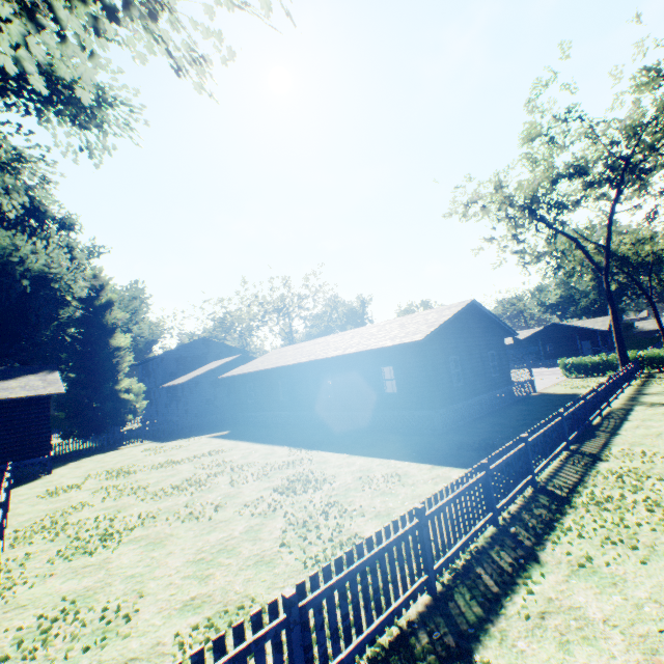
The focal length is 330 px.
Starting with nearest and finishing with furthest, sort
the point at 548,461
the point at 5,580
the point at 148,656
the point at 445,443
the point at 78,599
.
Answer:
the point at 148,656 < the point at 78,599 < the point at 5,580 < the point at 548,461 < the point at 445,443

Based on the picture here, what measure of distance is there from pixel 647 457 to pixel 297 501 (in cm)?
1009

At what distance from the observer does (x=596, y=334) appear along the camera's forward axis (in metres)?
51.8

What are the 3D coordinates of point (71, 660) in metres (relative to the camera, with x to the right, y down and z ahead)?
(-3.72, 4.68, 4.73)

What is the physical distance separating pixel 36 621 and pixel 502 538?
8.38m

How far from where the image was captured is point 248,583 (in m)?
5.99

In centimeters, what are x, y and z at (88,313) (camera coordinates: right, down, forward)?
(-2163, -161, 2952)

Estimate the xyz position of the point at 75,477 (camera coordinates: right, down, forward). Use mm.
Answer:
(-13112, 7443, 16953)

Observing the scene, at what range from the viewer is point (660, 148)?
86.2ft

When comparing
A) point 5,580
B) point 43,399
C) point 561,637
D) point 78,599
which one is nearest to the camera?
point 561,637

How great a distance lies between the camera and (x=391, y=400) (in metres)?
17.8

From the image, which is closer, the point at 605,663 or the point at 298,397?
the point at 605,663

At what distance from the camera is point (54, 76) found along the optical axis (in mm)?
19328

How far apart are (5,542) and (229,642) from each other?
8.70 m

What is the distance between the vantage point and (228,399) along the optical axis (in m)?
33.4

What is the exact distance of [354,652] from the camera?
13.0 ft

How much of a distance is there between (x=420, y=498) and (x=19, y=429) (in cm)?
2149

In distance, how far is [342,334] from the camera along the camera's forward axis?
26.2m

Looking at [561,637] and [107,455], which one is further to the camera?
[107,455]

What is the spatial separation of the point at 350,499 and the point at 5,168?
2482cm

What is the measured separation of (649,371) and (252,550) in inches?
1428

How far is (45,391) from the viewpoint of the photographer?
60.0 feet

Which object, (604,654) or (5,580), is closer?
(604,654)
